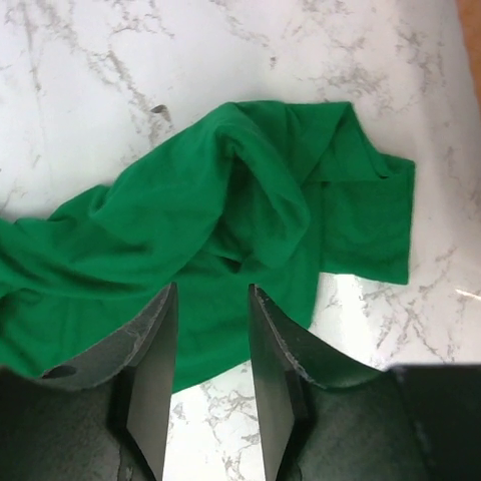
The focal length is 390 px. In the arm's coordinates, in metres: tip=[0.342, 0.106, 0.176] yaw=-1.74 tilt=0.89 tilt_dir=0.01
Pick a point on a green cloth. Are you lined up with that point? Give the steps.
Green cloth: pixel (273, 194)
Spot straight below the gripper: (257, 270)
Error right in the image ≈ 0.016 m
Error up in the image ≈ 0.049 m
Image right, in the arm's axes = (cos(yaw), sin(yaw)) = (cos(-1.74), sin(-1.74)) = (-0.168, -0.986)
Image up, in the arm's axes = (-sin(yaw), cos(yaw)) = (0.986, -0.168)
Move = error right * image right + error up * image up = 0.016 * (-0.168, -0.986) + 0.049 * (0.986, -0.168) = (0.046, -0.024) m
Target = tip + move = (0.342, 0.106) + (0.046, -0.024) = (0.388, 0.082) m
Distance to move = sqrt(0.046^2 + (-0.024)^2) = 0.052 m
Lined up (within 0.02 m)? 0.052 >= 0.02, so no
